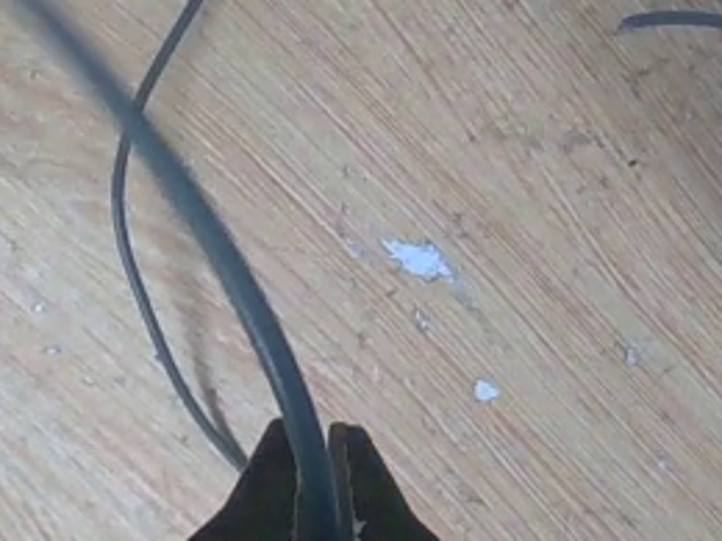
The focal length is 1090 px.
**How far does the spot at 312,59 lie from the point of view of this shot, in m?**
0.247

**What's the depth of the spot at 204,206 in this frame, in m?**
0.253

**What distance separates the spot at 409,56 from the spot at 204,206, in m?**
0.059

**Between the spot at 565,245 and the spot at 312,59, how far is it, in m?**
0.071

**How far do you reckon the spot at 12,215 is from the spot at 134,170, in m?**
0.033

